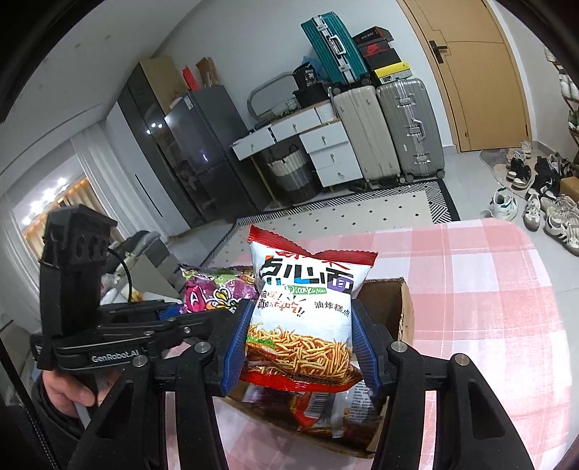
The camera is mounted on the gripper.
Depth to the surface at (252, 60), please. I need it in m.
=> about 1.81 meters
Report the depth value at the surface at (131, 149). I need it in m.
=> about 2.55 meters
Which one is more distant from the lens: the surface at (432, 412) or the surface at (396, 70)?
=> the surface at (396, 70)
